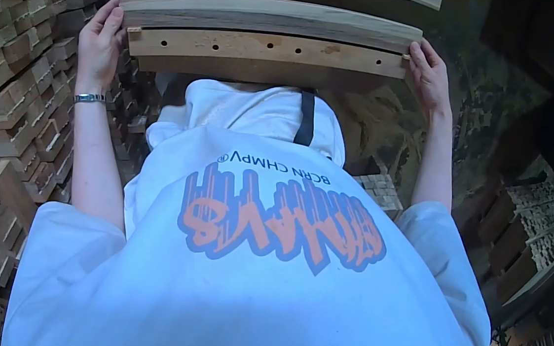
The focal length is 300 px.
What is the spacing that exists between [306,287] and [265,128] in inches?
10.38

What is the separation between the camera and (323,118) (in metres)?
0.471

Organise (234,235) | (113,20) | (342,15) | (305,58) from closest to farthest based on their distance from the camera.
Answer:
(234,235)
(113,20)
(342,15)
(305,58)

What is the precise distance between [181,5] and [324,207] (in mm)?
318

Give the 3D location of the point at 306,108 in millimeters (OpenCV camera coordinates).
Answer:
(45, -95, 447)

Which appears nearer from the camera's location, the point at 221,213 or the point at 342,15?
the point at 221,213

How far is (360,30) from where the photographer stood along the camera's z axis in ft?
1.341

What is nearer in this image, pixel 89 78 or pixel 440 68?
pixel 89 78

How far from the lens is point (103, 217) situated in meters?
0.351

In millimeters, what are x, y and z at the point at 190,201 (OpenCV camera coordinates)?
(-74, 25, 253)

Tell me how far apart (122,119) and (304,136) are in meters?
0.445

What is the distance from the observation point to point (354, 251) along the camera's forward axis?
24.2 cm

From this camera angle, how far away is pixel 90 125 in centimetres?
35.2

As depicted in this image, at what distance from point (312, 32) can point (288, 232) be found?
0.996 feet

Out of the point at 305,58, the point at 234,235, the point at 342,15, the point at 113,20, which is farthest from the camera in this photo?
the point at 305,58

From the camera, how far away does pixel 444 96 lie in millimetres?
442

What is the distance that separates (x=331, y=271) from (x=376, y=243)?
0.201 ft

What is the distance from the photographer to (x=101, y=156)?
14.24 inches

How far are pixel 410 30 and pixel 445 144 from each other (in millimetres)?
189

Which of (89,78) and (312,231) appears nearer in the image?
(312,231)

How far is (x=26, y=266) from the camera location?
0.214 metres

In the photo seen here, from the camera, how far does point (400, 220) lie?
43.2 cm

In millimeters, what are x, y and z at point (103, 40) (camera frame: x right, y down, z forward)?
(-228, -183, 332)
